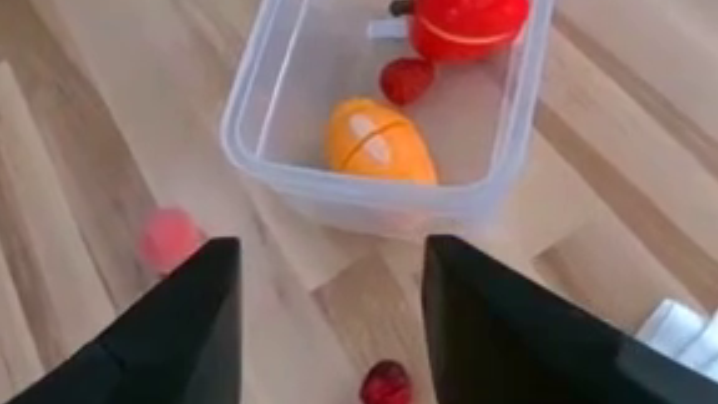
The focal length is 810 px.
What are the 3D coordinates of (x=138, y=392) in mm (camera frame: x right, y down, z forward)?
(-18, 15, 64)

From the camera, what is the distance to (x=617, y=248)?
36.8 centimetres

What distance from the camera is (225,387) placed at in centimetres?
8.8

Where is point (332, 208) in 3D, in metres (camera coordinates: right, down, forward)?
(-0.013, 0.002, 0.361)

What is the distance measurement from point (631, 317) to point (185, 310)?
0.304 m

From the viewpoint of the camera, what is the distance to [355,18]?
0.447 metres

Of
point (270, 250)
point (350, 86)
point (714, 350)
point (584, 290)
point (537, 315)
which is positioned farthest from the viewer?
point (350, 86)

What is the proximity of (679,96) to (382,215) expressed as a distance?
0.154m

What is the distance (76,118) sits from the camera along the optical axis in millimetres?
456

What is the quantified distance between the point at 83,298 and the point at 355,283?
14.0cm

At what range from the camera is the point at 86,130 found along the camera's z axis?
451mm

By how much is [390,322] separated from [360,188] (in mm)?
88

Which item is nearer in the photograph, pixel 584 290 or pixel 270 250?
pixel 584 290

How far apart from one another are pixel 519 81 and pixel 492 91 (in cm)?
10.2

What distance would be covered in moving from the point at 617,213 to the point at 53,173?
0.962ft

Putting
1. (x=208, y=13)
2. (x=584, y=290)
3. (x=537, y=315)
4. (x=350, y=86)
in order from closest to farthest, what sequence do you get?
(x=537, y=315) → (x=584, y=290) → (x=350, y=86) → (x=208, y=13)

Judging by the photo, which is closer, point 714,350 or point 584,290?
point 714,350

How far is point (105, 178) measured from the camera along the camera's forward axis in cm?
43.4

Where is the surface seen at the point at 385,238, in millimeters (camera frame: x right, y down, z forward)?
(11, 16, 389)

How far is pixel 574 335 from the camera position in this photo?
0.079 metres

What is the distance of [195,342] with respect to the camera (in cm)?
7.4

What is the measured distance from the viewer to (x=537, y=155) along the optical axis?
393 millimetres

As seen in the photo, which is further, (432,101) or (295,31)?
(432,101)
